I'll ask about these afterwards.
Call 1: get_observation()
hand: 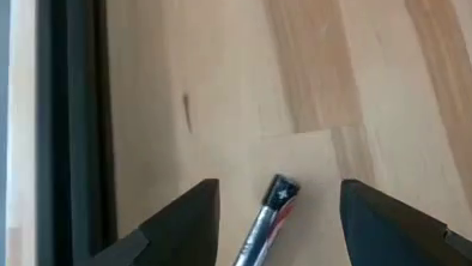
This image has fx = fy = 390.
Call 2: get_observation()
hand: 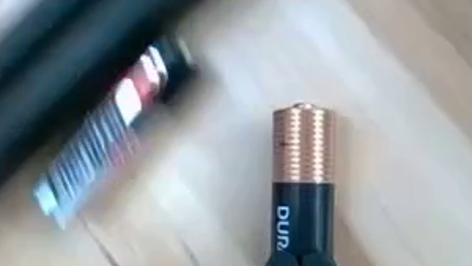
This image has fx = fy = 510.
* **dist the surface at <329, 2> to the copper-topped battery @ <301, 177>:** 4 cm
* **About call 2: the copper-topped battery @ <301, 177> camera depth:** 11 cm
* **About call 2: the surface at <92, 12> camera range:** 12 cm
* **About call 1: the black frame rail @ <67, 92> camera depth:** 15 cm
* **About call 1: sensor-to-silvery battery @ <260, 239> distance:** 13 cm
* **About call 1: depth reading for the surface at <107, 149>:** 15 cm
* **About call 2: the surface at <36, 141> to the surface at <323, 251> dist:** 7 cm
